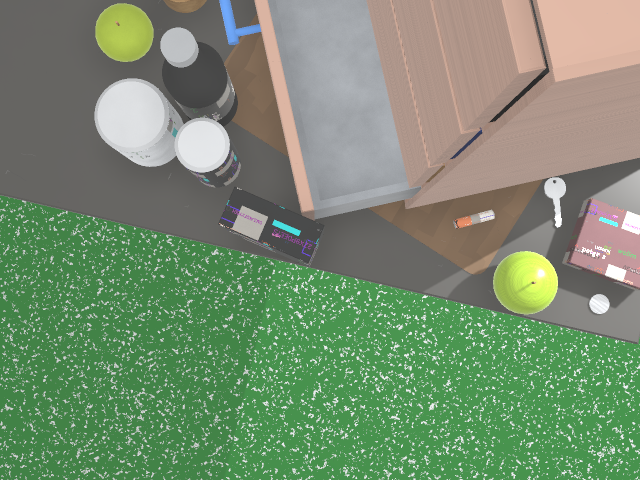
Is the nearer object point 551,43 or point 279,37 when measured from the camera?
point 551,43

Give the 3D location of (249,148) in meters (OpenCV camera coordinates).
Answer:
(-0.078, -0.102, 0.958)

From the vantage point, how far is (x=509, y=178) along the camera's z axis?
2.755ft

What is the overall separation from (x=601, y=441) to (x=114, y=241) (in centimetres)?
113.9

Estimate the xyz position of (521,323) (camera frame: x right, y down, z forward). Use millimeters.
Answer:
(437, 181, 1872)

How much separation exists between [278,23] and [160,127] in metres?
0.154

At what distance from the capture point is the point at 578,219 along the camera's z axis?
95.0cm

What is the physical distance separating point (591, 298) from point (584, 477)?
3.429 ft

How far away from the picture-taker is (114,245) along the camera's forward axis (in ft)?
6.153

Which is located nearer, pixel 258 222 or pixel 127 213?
pixel 258 222

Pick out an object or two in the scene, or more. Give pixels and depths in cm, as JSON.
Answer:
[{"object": "can", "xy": [208, 152], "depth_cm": 82.2}, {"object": "key", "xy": [555, 196], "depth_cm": 95.3}]

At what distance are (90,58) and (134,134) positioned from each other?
0.554 ft

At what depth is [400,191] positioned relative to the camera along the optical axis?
2.746ft

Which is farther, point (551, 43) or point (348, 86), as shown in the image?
point (348, 86)

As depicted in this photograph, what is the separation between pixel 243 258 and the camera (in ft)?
6.153

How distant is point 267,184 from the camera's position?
95.5 centimetres

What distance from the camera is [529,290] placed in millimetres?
890

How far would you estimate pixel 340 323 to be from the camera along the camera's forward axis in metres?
1.869
